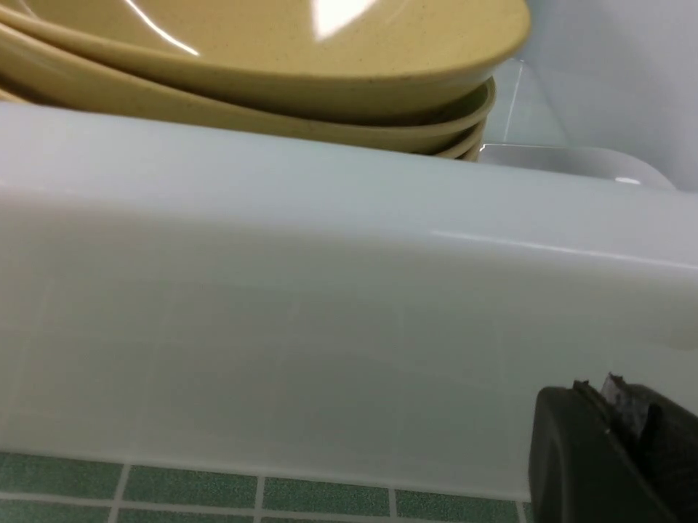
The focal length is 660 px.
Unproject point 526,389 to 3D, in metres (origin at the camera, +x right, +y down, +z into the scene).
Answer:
(0.045, 0.032, 0.166)

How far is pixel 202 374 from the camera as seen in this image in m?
0.169

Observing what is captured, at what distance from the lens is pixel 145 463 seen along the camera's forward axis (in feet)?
0.722

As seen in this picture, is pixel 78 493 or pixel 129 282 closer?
pixel 129 282

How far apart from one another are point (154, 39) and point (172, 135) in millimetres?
191

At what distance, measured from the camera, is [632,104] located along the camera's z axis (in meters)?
0.416

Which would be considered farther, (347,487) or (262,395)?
(347,487)

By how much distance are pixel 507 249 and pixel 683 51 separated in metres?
0.311

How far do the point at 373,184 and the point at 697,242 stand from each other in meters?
0.066

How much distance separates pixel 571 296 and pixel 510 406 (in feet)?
0.170

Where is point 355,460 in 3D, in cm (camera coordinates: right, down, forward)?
(0.2, 6.5, 21.2)

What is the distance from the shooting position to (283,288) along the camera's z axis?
5.41 inches

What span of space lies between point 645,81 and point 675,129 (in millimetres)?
55

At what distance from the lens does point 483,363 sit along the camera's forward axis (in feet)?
0.516

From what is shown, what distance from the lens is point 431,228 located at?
12.4cm

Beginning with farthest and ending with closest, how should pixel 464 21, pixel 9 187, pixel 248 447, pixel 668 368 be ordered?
pixel 464 21 → pixel 248 447 → pixel 668 368 → pixel 9 187

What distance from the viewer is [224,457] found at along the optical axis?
0.214m

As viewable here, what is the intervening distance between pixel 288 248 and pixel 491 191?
43 millimetres

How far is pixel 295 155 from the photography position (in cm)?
13.4

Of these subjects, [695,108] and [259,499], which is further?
[695,108]

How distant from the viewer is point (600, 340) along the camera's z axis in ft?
0.475

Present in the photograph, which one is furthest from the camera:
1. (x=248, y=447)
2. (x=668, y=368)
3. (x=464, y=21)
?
(x=464, y=21)

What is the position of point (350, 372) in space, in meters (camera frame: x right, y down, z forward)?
(0.000, 0.028, 0.164)
